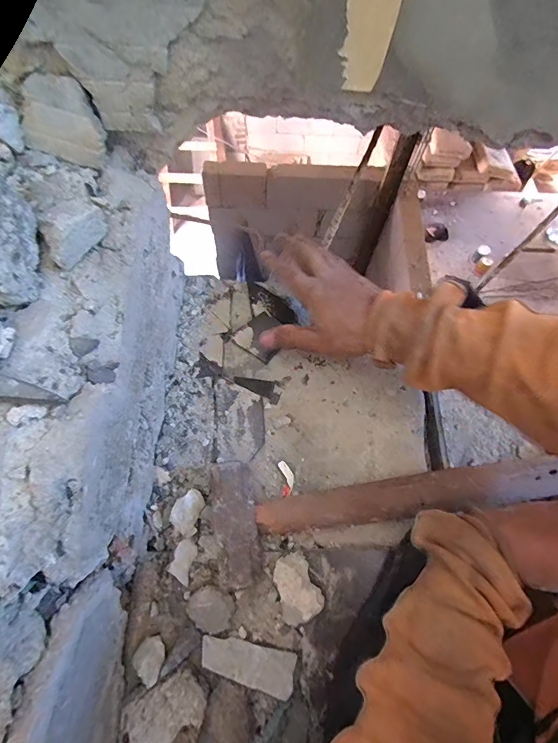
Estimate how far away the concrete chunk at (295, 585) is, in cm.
32.8
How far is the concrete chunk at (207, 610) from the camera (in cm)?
31.6
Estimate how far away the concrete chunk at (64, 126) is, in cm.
26.4
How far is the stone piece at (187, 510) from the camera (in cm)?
33.9
